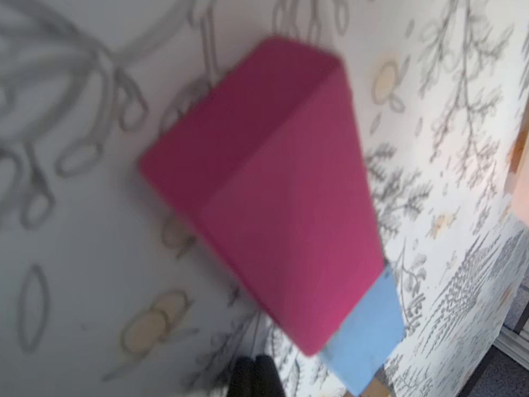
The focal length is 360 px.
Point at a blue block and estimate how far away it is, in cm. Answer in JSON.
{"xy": [357, 351], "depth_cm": 10.2}
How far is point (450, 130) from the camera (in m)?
0.119
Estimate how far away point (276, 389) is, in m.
0.080
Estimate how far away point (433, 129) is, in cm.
11.0
